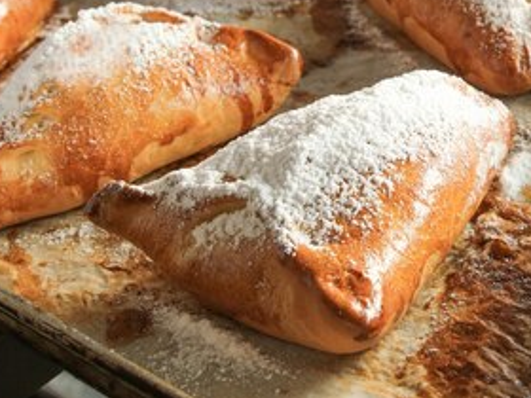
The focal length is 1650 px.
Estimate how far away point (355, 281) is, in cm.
48.5
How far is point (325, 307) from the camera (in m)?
0.475
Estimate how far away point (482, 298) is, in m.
0.510
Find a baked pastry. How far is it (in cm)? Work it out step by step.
Position in the image: (323, 207)
Opposite edges: (160, 268), (509, 143)
Size in pixels = √((509 - 160)² + (268 - 143)²) = 371 px
True size ≈ 11.5 cm
Depth = focal length × true size / size in pixels = 1650 × 11.5 / 371 = 51.1 cm
